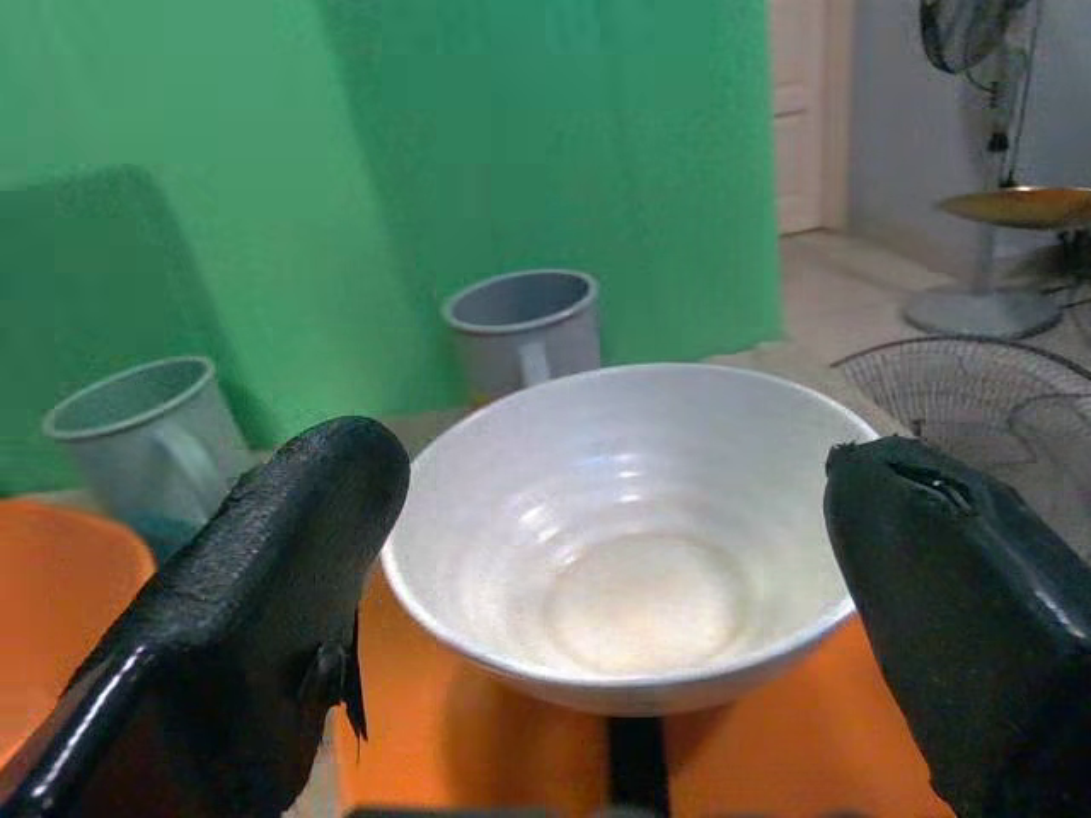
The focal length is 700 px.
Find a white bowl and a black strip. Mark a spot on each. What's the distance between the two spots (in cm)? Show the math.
White bowl: pixel (607, 537), depth ≈ 27.5 cm
Black strip: pixel (638, 759), depth ≈ 20.1 cm
Offset across the image ≈ 5.1 cm
Depth offset = 27.5 − 20.1 = 7.4 cm
Distance = √(offset across the image² + depth offset²) = √(5.1² + 7.4²) = 9.0 cm
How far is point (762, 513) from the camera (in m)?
0.242
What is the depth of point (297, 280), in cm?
39.7
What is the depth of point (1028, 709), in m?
0.061
